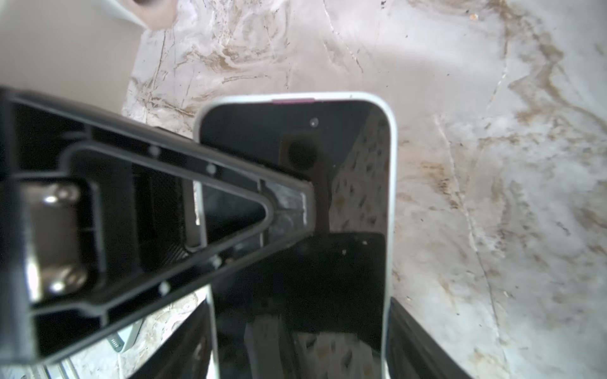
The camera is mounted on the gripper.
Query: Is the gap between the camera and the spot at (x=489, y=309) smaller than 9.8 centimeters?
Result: No.
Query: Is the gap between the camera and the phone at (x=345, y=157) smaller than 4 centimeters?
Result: No.
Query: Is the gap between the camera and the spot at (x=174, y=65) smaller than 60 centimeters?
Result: Yes.
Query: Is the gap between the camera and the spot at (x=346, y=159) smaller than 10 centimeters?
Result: Yes.
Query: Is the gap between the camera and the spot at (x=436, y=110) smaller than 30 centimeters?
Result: Yes.
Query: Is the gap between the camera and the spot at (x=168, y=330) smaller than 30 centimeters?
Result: Yes.
